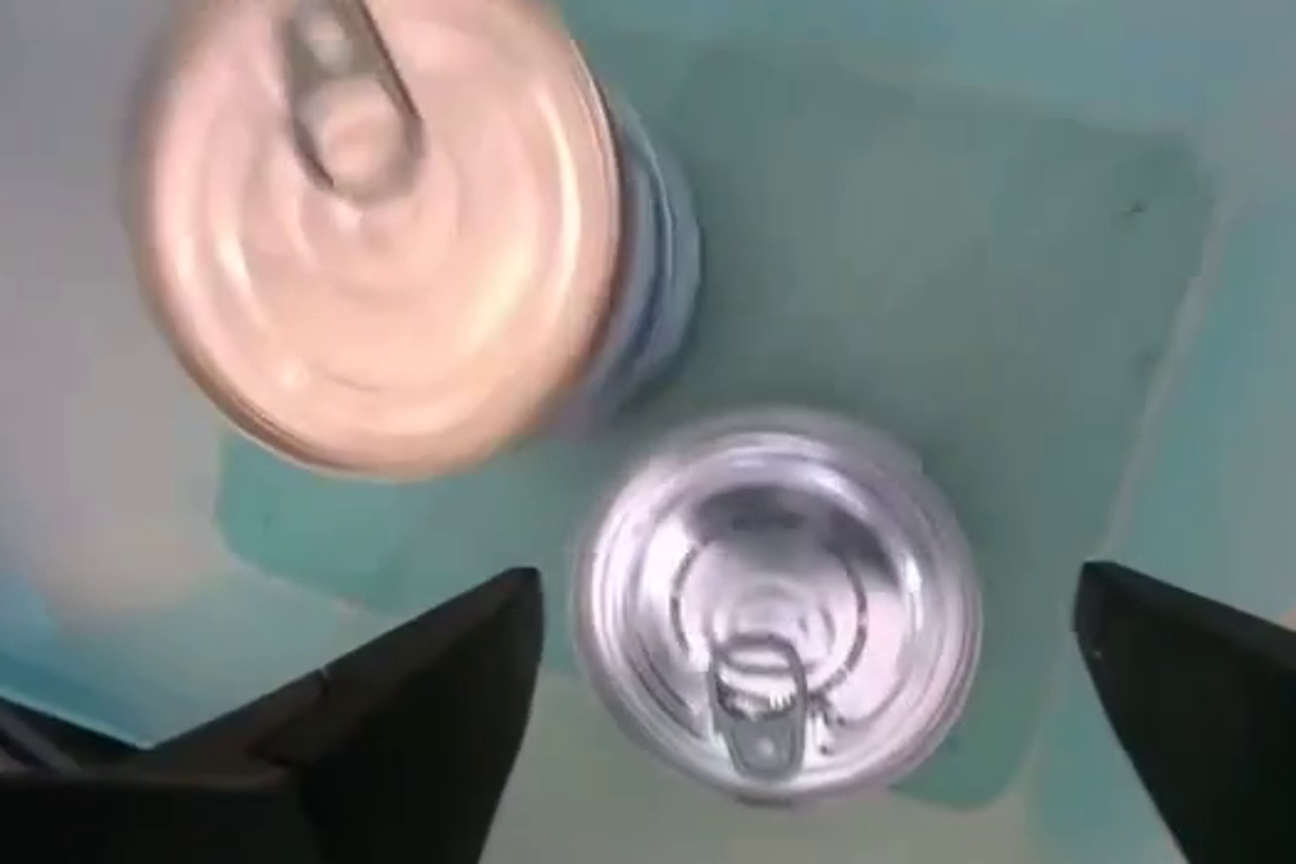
Query: In the real world, how wide is the round tin can at [773, 625]? Reply in plain English.
Result: The round tin can at [773, 625] is roughly 9.2 centimetres across.
Query: Tell me how far into the scene the round tin can at [773, 625] sits, measured from the camera. Reply in plain English.
Result: Seen from the camera, the round tin can at [773, 625] lies at a depth of 17.6 centimetres.
